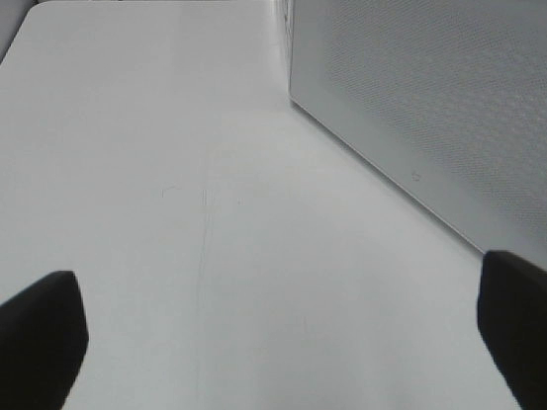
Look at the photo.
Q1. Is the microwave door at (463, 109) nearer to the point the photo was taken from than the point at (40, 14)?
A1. yes

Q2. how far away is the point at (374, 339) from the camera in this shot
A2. ~37.8 cm

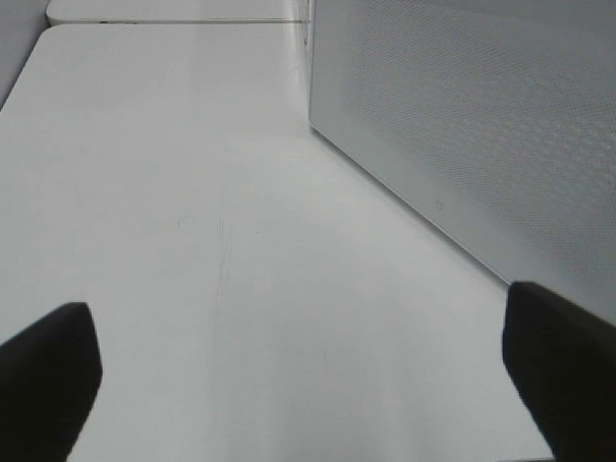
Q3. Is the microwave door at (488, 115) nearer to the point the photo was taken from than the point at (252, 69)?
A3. yes

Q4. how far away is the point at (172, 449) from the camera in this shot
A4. ~34.1 cm

